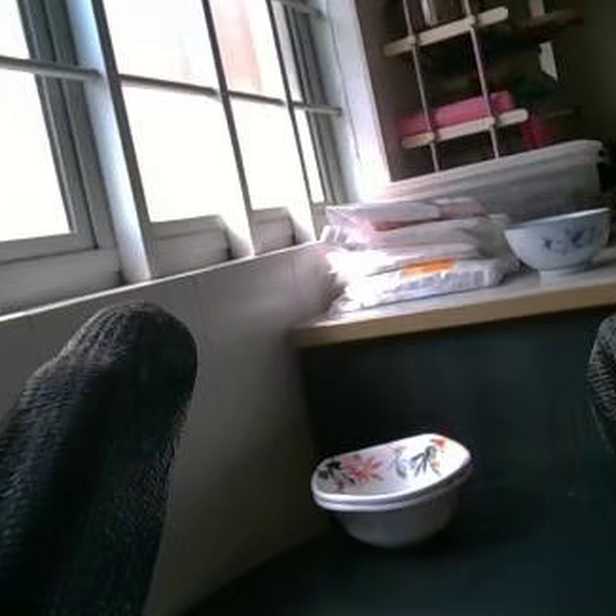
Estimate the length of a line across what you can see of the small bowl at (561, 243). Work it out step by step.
Physical size ≈ 9.7 cm
Edge pixels: (514, 253), (607, 235)
Size in the image = sqrt((607 - 514)^2 + (253 - 235)^2) = 95 px
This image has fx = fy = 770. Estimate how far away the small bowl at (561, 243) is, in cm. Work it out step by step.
Depth = focal length * physical size / size in the image = 770 * 9.7 / 95 = 78.6 cm
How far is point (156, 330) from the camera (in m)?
0.090
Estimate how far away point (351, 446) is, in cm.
84.1
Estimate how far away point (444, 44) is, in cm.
126.6
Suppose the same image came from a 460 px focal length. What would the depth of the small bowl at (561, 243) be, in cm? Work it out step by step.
Depth = focal length * physical size / size in the image = 460 * 9.7 / 95 = 47.0 cm
